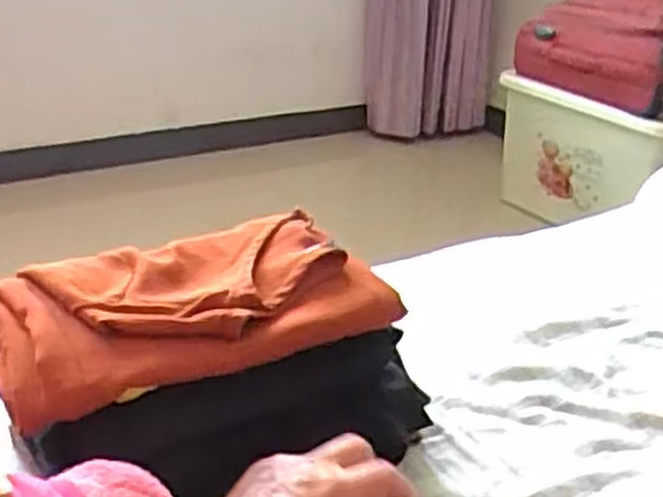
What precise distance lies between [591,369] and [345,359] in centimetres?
29.0

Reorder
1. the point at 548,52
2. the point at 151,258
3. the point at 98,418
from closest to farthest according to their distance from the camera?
1. the point at 98,418
2. the point at 151,258
3. the point at 548,52

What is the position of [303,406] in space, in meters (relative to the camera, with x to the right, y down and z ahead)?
(-0.019, 0.106, 0.562)

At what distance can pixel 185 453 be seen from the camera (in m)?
0.514

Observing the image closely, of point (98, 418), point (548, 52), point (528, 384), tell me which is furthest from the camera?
point (548, 52)

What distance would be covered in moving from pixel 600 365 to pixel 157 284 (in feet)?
1.400

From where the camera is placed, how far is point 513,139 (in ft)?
8.886

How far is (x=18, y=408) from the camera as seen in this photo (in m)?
0.496

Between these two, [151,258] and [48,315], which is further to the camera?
[151,258]

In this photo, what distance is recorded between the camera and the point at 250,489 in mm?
465

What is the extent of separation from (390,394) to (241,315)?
130 mm

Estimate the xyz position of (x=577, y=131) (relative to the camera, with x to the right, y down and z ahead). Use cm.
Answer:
(71.2, -33.7, 246.3)

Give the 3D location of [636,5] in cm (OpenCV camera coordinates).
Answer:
(89.8, -71.6, 252.6)

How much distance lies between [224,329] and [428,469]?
20.0cm

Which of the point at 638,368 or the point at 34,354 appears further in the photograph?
the point at 638,368

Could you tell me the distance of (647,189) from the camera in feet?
4.645

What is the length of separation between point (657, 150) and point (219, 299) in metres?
2.004

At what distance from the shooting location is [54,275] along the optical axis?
1.869 ft

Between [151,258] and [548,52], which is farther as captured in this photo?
[548,52]

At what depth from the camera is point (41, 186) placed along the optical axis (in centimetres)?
264.4

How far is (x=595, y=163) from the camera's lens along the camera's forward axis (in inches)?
97.13

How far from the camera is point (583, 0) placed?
2.607 metres

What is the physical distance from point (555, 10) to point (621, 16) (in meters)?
0.242
